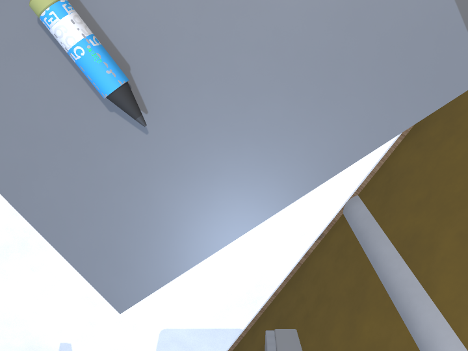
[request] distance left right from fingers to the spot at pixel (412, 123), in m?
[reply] Just about 0.154m to the right.
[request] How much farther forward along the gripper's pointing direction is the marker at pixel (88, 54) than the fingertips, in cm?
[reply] About 16.6cm, forward only.
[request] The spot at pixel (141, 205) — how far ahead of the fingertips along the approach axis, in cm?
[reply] 18.2cm forward.
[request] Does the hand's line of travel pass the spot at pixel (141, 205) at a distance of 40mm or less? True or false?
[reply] False
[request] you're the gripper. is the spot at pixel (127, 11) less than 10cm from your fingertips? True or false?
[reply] False
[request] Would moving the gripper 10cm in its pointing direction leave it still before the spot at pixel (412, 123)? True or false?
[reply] True
